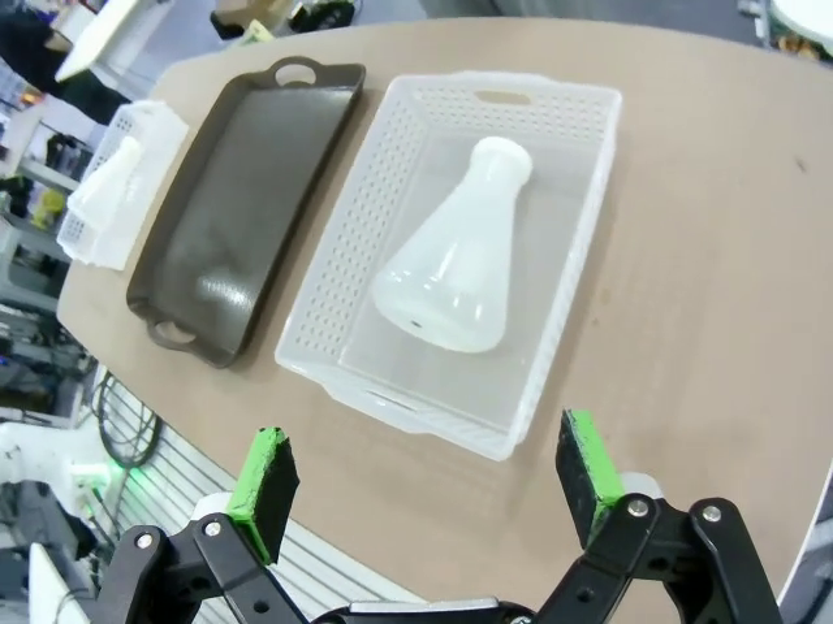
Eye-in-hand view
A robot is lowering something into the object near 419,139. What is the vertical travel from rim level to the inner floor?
around 73 mm
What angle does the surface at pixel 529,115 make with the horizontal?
around 84 degrees
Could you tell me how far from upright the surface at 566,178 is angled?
around 89 degrees
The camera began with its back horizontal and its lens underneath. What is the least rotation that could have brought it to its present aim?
around 29 degrees
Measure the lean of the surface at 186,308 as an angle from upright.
around 90 degrees
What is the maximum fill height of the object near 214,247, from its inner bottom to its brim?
around 27 mm
